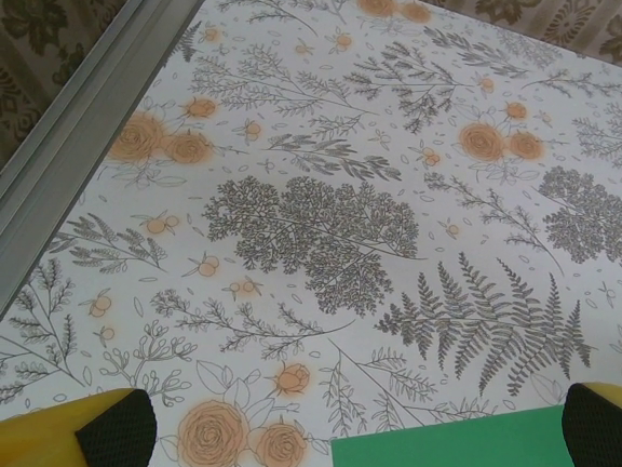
| the sheet at <464, 466> along-axis offset from the gripper tips | 11 cm. |
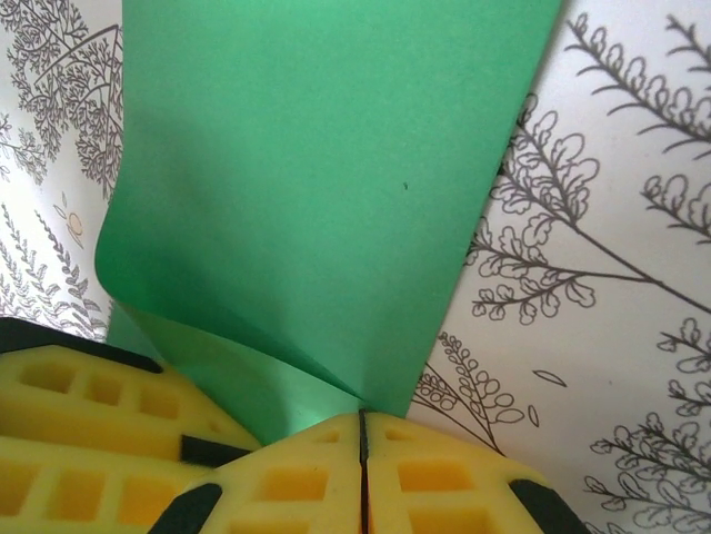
| the paper at <322, 167> along-axis offset from the gripper tips | 1 cm. |
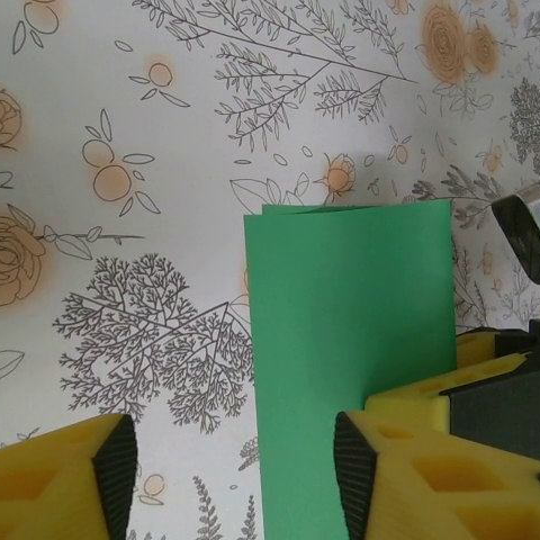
| the green paper at <352, 316> along-axis offset from the gripper tips | 8 cm. |
